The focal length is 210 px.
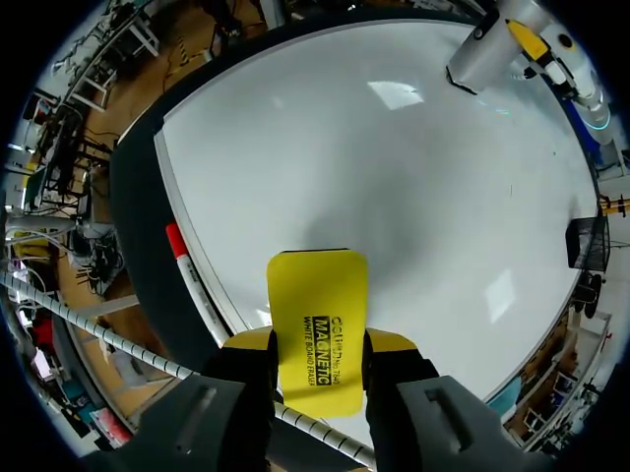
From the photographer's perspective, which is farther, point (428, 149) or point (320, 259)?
point (428, 149)

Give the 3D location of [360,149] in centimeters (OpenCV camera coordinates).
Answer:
(3.7, -8.2, 17.3)

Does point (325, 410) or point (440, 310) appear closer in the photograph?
point (325, 410)

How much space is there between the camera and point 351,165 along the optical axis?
0.173m

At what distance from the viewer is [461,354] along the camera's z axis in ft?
0.541

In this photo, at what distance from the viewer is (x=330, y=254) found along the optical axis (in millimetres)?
95

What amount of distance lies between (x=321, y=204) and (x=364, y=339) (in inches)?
4.51

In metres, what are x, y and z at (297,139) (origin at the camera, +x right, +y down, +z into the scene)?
(-0.021, -0.094, 0.175)

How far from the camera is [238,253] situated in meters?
0.176

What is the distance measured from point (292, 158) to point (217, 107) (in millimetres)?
123

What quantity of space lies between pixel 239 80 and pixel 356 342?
0.931 feet

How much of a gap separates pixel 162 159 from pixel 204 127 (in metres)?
0.066

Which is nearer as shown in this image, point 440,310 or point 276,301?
point 276,301

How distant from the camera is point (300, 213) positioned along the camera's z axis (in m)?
0.174

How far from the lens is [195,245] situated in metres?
0.178

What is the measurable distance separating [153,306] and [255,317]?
14.3 centimetres

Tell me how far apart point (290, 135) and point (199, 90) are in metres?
0.162

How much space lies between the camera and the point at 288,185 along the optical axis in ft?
0.574

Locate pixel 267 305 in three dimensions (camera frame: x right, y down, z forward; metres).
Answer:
(-0.047, 0.057, 0.174)

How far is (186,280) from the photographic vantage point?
0.570ft

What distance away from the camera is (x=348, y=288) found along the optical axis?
0.312 ft
